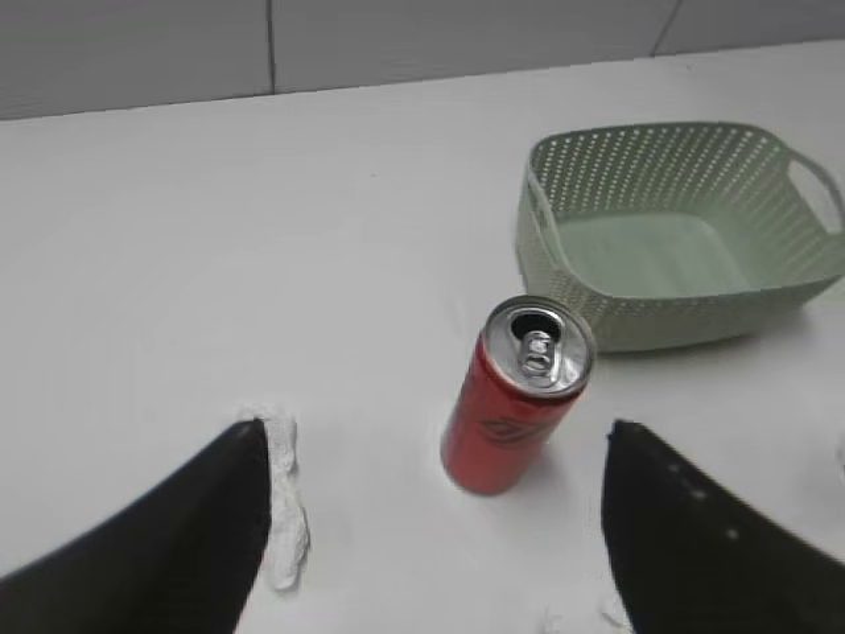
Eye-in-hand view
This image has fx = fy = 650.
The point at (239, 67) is 0.028 m above the tabletop.
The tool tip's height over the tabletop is 0.272 m.
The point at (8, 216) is 0.000 m above the tabletop.
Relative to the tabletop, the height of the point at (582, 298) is 0.079 m.
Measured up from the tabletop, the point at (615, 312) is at 0.074 m.
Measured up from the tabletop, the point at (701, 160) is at 0.060 m.
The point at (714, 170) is 0.054 m above the tabletop.
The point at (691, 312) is 0.072 m above the tabletop.
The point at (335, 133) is 0.000 m above the tabletop.
